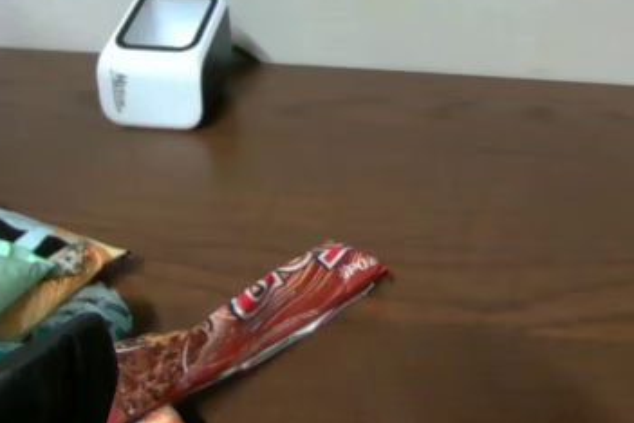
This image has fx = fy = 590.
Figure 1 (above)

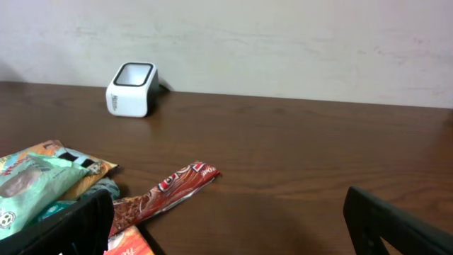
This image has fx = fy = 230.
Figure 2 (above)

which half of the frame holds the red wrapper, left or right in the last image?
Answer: left
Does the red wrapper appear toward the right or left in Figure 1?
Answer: left
